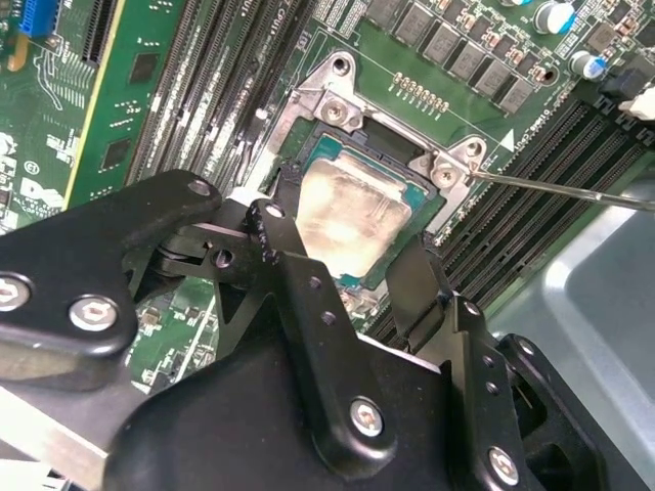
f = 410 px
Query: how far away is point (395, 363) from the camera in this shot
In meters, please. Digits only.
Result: 0.086
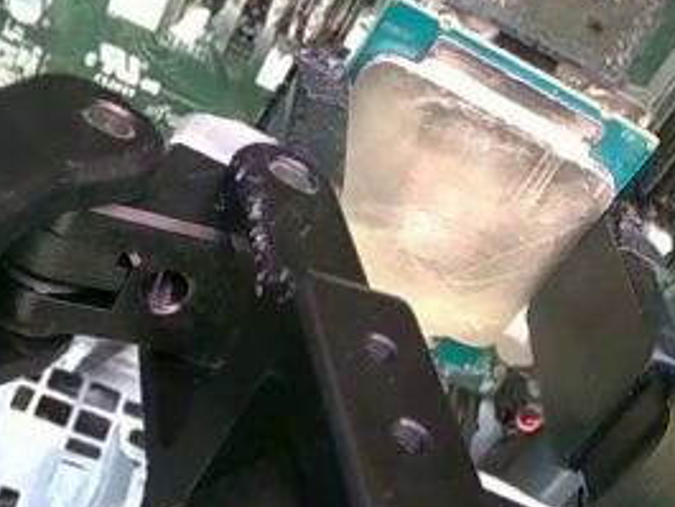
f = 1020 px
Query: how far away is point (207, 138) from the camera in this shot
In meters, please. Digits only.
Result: 0.122
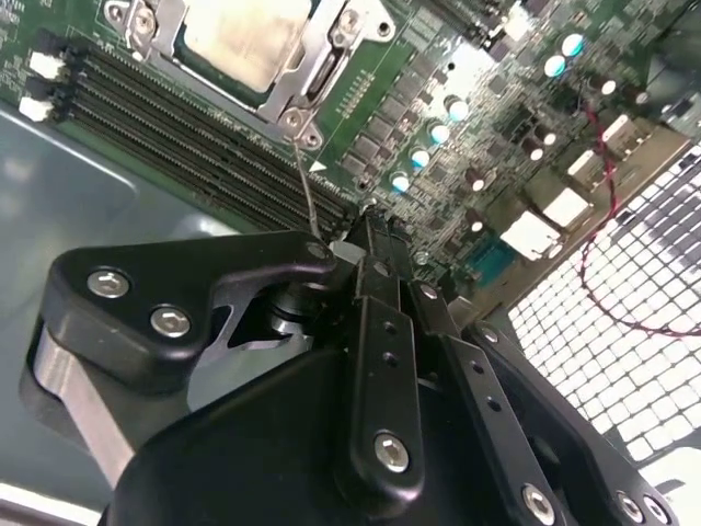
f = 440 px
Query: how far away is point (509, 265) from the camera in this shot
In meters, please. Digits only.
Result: 0.219
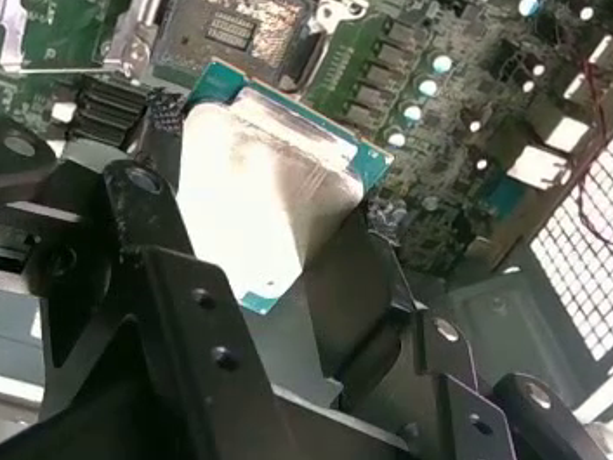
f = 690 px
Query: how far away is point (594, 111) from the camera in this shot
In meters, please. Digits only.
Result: 0.320
